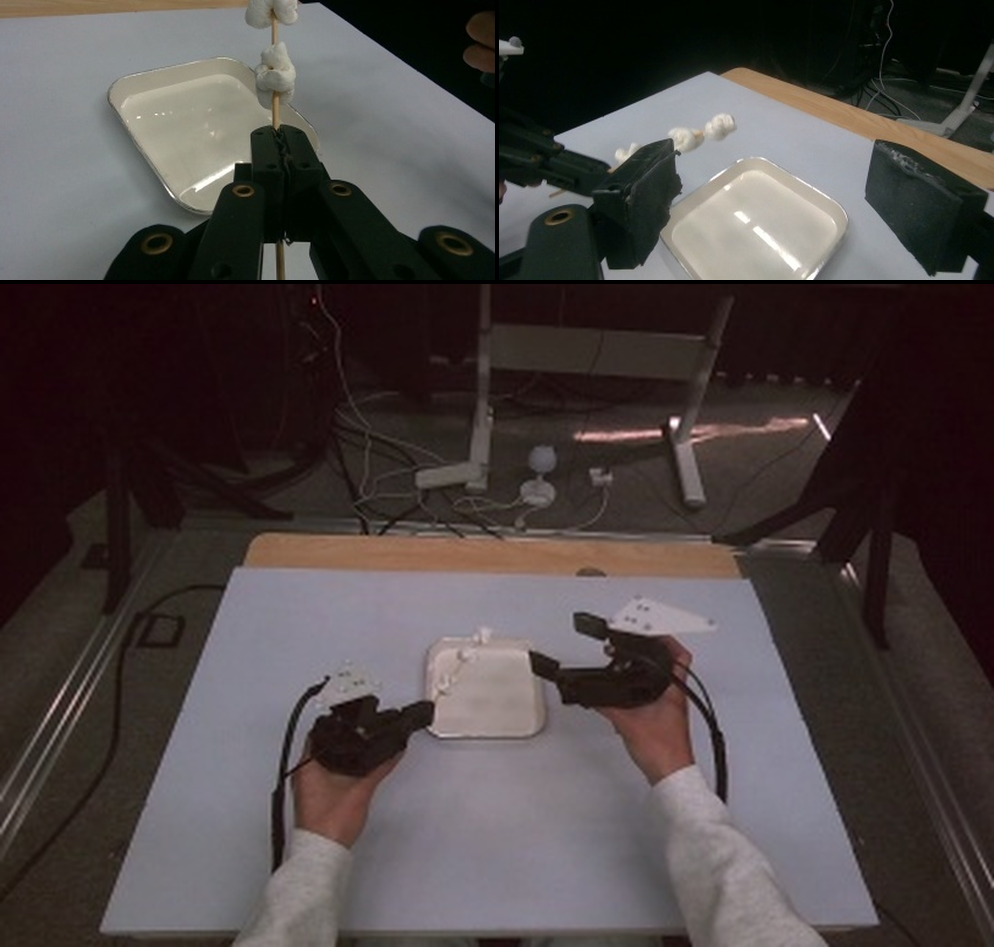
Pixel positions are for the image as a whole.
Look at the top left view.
Input: When you look at this picture and think about how far things are from the camera, which would you say is nearer, the tray @ <175, 115> or the spot at pixel <391, 79>? Answer in a sentence.
Output: Pretty sure it's the tray @ <175, 115>.
Input: distance camera the spot at pixel <184, 145>
Tell me briefly.
Output: 8.9 inches.
Input: How far back from the spot at pixel <17, 204> is the spot at pixel <19, 131> along the optical axis? Tell me briefly.
Output: Around 1.2 inches, I think.
Input: Using depth, how far is the tray @ <175, 115> from the spot at pixel <19, 131>? Answer in a sentence.
Output: The distance is about 4.4 inches.
